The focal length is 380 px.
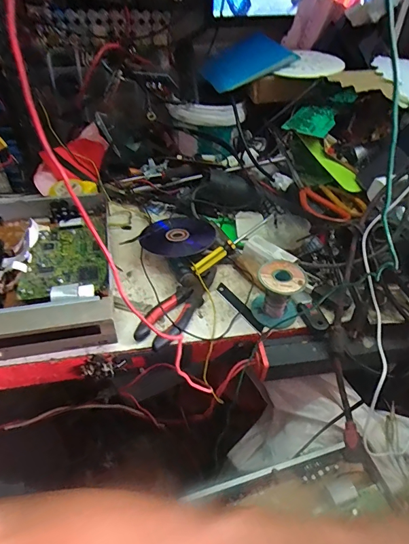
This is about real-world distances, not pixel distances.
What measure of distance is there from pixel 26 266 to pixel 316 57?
609 millimetres

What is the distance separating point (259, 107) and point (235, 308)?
391 millimetres

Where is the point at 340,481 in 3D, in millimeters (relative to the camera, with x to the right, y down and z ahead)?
(169, 263, 481)

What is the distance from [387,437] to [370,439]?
1.18 inches

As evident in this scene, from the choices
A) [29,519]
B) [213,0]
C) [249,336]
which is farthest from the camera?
[213,0]

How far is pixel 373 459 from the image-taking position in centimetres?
49.4

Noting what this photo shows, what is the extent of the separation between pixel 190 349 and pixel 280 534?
9.23 inches

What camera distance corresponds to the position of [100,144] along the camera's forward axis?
0.739 metres

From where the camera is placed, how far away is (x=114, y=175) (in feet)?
2.419

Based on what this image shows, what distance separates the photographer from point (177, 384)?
0.726 metres

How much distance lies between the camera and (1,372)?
457mm

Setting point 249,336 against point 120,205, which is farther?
point 120,205

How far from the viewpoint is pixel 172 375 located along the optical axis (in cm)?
72.4

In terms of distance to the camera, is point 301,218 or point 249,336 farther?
point 301,218

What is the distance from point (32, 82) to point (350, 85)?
56.5 cm

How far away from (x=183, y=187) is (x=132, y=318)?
0.904ft

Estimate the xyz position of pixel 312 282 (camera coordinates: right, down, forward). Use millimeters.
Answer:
(151, 15, 540)

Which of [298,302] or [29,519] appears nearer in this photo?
[29,519]

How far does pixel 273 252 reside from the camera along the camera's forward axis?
21.88 inches

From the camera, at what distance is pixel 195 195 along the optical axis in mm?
649

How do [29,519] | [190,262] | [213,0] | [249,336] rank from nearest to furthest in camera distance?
1. [29,519]
2. [249,336]
3. [190,262]
4. [213,0]

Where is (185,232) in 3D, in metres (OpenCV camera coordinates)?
(-0.030, -0.062, 0.599)

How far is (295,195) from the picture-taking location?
616mm
